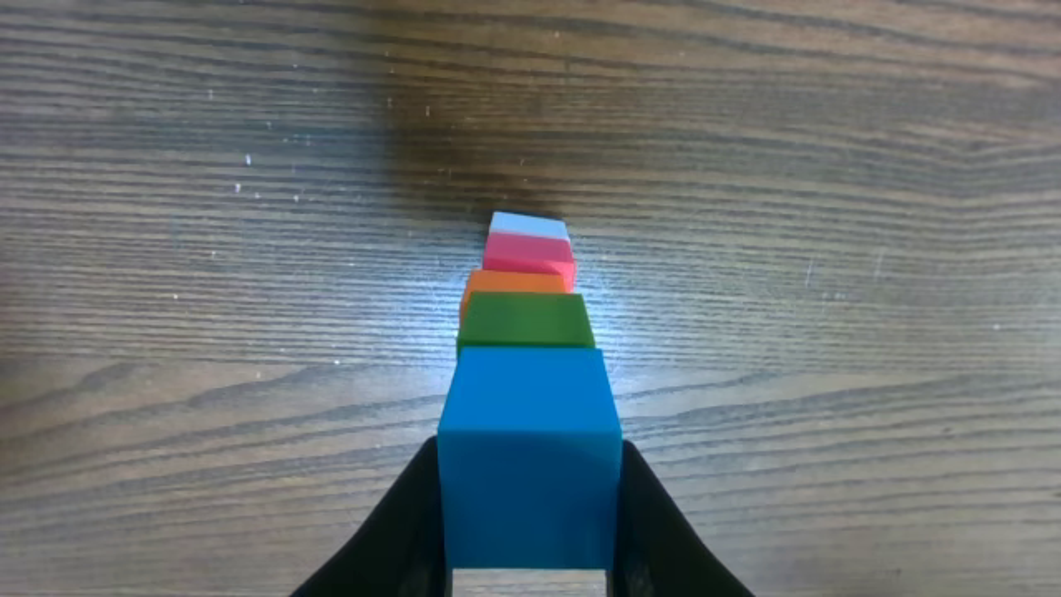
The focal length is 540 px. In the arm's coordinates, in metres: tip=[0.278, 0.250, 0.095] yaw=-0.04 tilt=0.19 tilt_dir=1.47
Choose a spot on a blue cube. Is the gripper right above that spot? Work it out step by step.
Blue cube: at (531, 435)
Where the gripper would land: (529, 471)
Gap right in the picture: about 0.000 m
Gap up in the picture: about 0.019 m
Picture right, in the arm's axes = (cos(yaw), sin(yaw)) = (cos(-0.04), sin(-0.04)) = (0.999, -0.040)
Picture up, in the arm's axes = (-sin(yaw), cos(yaw)) = (0.040, 0.999)
Move = gap right * picture right + gap up * picture up = 0.000 * (0.999, -0.040) + 0.019 * (0.040, 0.999) = (0.001, 0.019) m
Goal = tip + move = (0.278, 0.250) + (0.001, 0.019) = (0.279, 0.269) m
Length of the move = sqrt(0.001^2 + 0.019^2) = 0.019 m
Lined up (within 0.02 m)? 0.019 < 0.02, so yes
